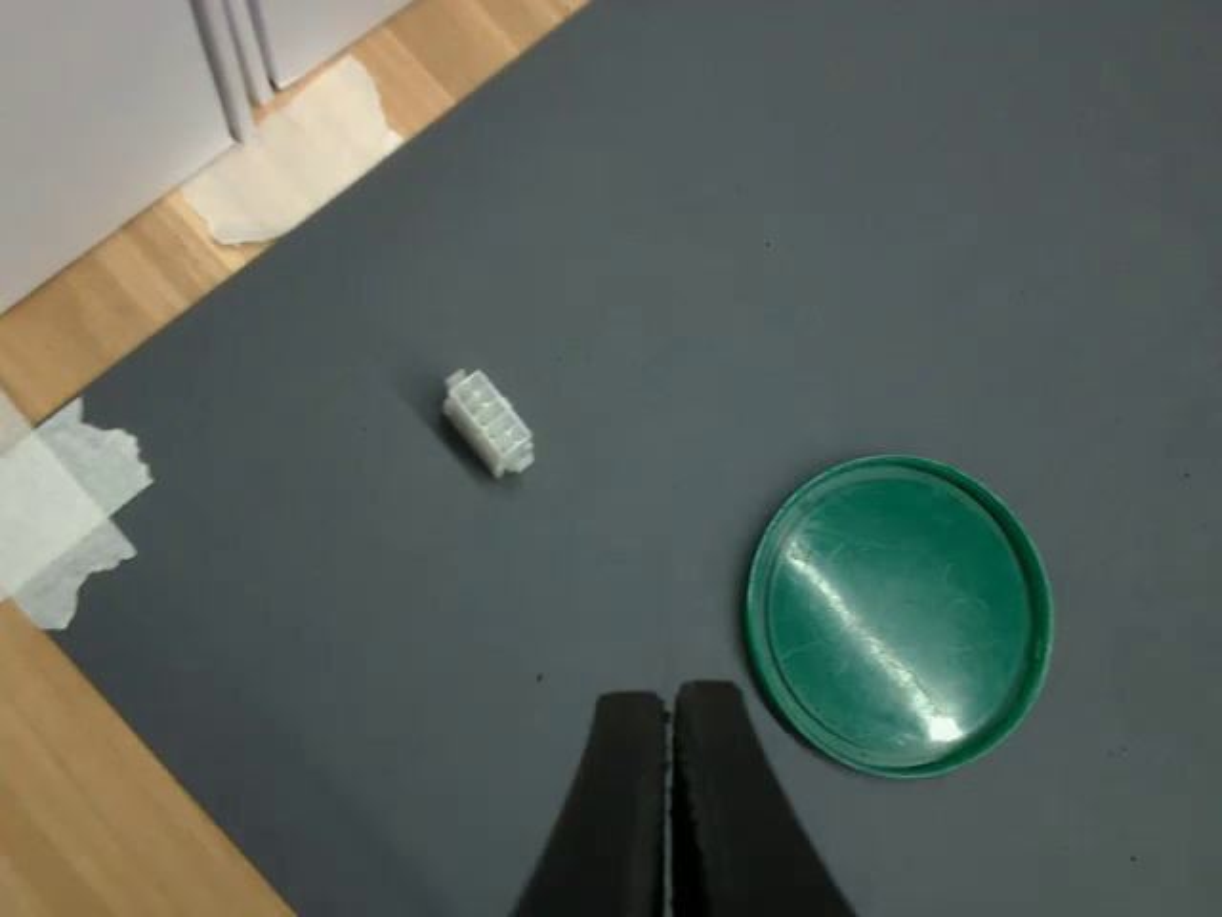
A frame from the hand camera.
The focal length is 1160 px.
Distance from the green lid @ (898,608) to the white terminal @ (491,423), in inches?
roughly 4.8 inches
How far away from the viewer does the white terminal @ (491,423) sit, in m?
roughly 0.303 metres
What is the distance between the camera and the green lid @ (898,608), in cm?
roughly 31.9 centimetres
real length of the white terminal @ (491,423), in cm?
roughly 3.2 centimetres
